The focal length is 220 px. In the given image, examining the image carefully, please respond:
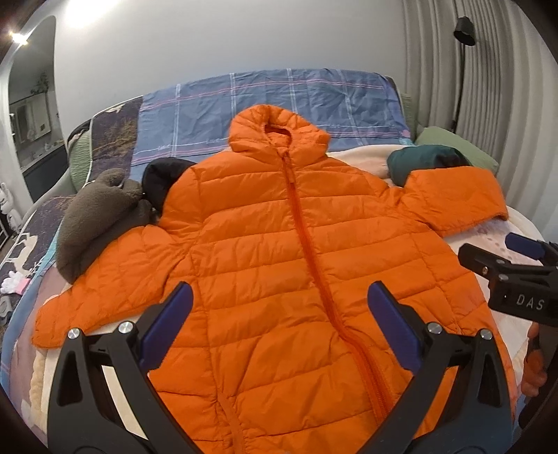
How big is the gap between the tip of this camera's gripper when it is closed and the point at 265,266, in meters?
0.15

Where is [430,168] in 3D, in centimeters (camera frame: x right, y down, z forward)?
(35.7, -12.8, 40.7)

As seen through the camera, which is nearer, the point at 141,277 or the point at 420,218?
the point at 141,277

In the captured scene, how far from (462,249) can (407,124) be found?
1365 millimetres

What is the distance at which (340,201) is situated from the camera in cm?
37.0

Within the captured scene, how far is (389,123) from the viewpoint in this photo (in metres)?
1.01

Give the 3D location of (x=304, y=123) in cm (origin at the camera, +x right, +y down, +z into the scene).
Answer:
(6.1, -25.0, 50.0)

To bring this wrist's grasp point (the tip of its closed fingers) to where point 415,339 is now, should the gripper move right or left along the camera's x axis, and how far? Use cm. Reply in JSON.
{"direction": "right", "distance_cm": 5.2}

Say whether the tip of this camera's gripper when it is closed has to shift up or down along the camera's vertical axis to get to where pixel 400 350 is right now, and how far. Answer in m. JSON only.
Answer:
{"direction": "down", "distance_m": 0.020}

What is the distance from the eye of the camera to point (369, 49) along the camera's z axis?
101.9 cm

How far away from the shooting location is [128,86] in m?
0.89

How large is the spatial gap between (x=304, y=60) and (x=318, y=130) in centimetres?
95.6

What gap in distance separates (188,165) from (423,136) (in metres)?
1.29

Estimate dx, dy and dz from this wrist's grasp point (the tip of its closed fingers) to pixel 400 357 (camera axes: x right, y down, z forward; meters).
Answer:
(0.052, 0.023, -0.063)

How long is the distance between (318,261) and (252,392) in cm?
19.5

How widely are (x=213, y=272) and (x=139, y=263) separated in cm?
12.2

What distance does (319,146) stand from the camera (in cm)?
41.3

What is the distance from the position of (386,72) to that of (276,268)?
161.3 centimetres

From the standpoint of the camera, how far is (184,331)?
19.9cm

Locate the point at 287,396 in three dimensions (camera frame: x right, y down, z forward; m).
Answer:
(0.006, 0.149, 0.138)

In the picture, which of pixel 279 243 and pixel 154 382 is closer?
pixel 154 382

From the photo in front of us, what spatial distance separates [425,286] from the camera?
215 millimetres

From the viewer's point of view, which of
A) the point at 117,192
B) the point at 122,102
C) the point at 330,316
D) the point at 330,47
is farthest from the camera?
the point at 330,47

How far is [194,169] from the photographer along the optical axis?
0.34 meters

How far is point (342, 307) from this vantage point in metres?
0.22

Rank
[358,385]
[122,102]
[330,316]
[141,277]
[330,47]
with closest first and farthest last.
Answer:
[358,385] < [330,316] < [141,277] < [122,102] < [330,47]
